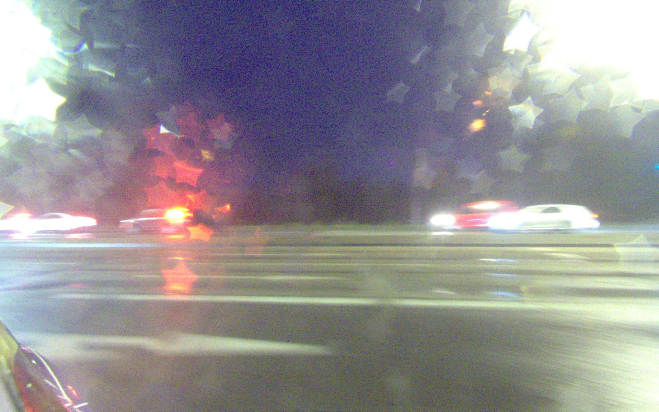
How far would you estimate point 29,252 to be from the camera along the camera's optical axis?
1162 cm

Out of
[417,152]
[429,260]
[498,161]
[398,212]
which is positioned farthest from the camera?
[498,161]

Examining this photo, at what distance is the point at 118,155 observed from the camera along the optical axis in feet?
124

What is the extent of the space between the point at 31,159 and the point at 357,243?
51.7 meters

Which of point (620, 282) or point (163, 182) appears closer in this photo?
point (620, 282)

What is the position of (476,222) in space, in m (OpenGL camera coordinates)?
(9.11, -1.04, -20.51)

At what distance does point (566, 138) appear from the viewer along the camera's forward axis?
117 ft

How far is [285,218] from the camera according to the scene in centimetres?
3600

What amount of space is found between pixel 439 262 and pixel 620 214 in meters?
34.8

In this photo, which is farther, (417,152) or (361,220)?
(361,220)

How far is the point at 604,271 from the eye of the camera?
22.7ft

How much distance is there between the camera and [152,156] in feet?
126

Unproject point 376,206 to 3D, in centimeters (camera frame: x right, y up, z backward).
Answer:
(521, -16, -3439)

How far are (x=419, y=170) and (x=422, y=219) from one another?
7.31 metres

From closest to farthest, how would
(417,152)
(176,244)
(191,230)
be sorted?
1. (176,244)
2. (191,230)
3. (417,152)

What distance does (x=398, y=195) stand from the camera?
111ft

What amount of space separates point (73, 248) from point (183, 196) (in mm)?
31332

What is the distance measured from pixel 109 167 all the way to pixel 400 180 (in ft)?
100

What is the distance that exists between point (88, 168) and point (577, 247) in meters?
49.5

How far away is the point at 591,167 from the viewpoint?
3333 centimetres

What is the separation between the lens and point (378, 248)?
1110 centimetres

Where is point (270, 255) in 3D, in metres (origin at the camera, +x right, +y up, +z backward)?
(-1.58, -1.43, -10.02)
